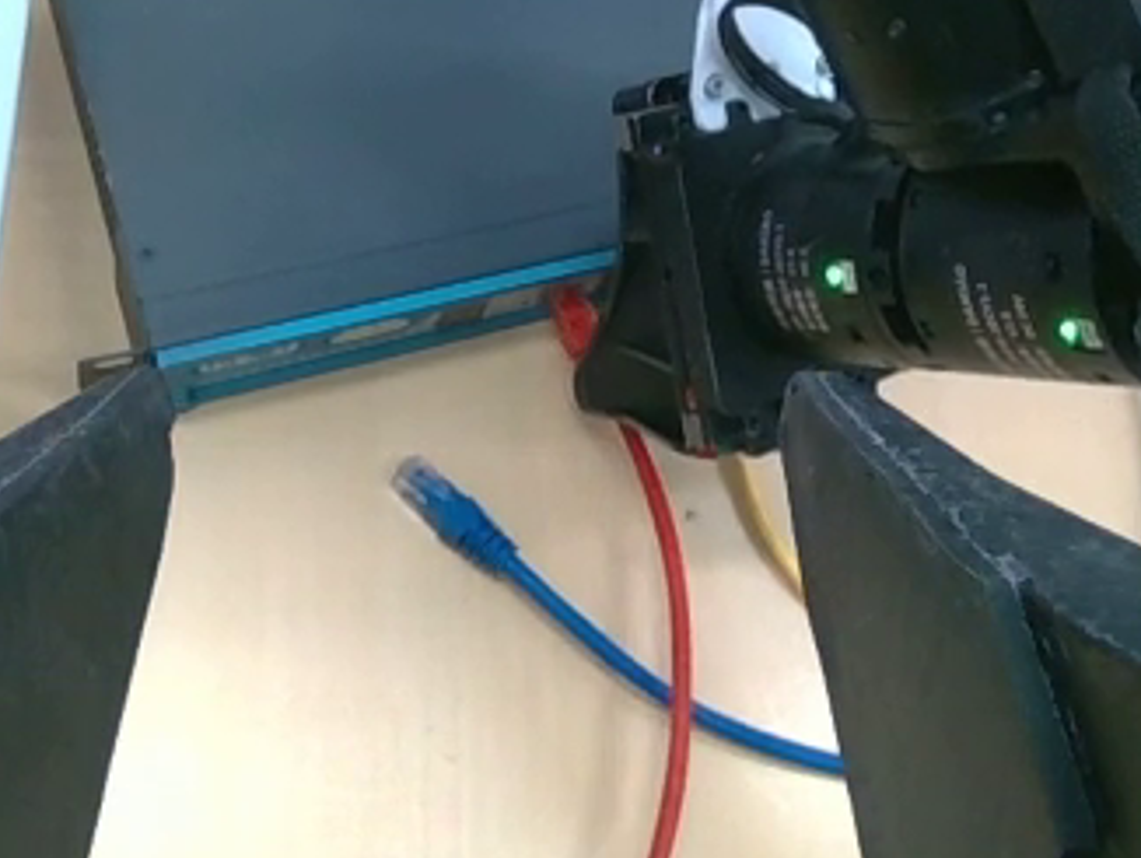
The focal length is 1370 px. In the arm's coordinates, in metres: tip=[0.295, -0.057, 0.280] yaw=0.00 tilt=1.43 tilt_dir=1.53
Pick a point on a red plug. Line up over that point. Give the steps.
Red plug: at (579, 316)
Spot straight below the gripper: (283, 798)
Gap right in the image ~ 0.082 m
Gap up in the image ~ 0.147 m
Image right, in the arm's axes = (cos(yaw), sin(yaw)) = (cos(0.00), sin(0.00)) = (1.000, 0.000)
Image up, in the arm's axes = (-sin(yaw), cos(yaw)) = (0.000, 1.000)
Move = gap right * image right + gap up * image up = 0.082 * (1.000, 0.000) + 0.147 * (0.000, 1.000) = (0.082, 0.147) m
New position = tip + move = (0.295, -0.057) + (0.082, 0.147) = (0.377, 0.090) m
Length of the move = sqrt(0.082**2 + 0.147**2) = 0.168 m
Lined up before moving (within 0.02 m)? 0.168 >= 0.02, so no
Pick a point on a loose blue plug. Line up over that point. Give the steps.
Loose blue plug: at (442, 502)
Spot straight below the gripper: (283, 798)
Gap right in the image ~ 0.041 m
Gap up in the image ~ 0.085 m
Image right, in the arm's axes = (cos(yaw), sin(yaw)) = (cos(0.00), sin(0.00)) = (1.000, 0.000)
Image up, in the arm's axes = (-sin(yaw), cos(yaw)) = (0.000, 1.000)
Move = gap right * image right + gap up * image up = 0.041 * (1.000, 0.000) + 0.085 * (0.000, 1.000) = (0.041, 0.085) m
New position = tip + move = (0.295, -0.057) + (0.041, 0.085) = (0.336, 0.028) m
Length of the move = sqrt(0.041**2 + 0.085**2) = 0.094 m
Lined up before moving (within 0.02 m)? 0.094 >= 0.02, so no
